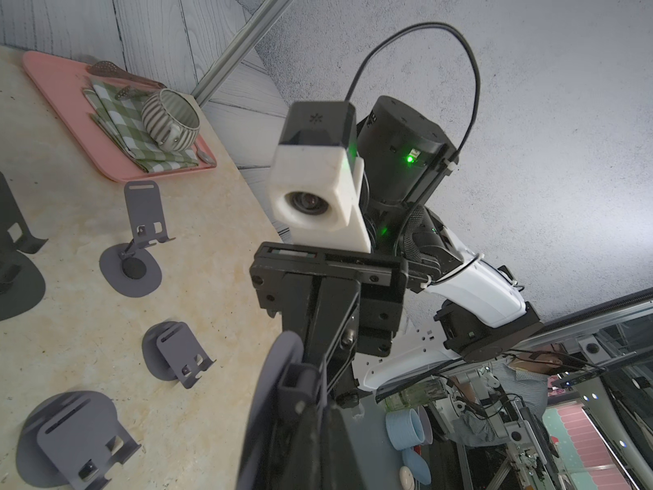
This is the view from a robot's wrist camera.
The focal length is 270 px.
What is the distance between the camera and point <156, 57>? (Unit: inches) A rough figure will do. 23
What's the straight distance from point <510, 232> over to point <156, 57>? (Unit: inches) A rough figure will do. 35
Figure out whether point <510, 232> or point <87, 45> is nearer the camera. point <87, 45>
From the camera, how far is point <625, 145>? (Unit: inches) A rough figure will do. 24
